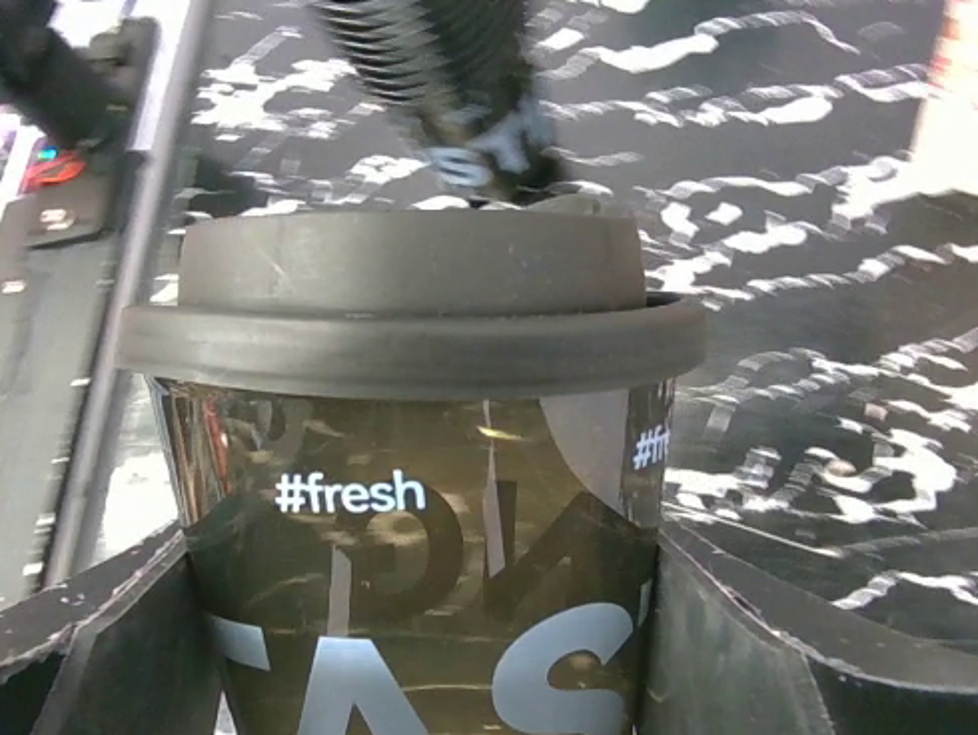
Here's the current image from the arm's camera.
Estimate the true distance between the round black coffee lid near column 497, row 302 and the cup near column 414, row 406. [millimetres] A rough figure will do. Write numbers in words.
Sixteen millimetres
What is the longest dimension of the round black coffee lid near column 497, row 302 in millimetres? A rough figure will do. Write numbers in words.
Sixty-eight millimetres
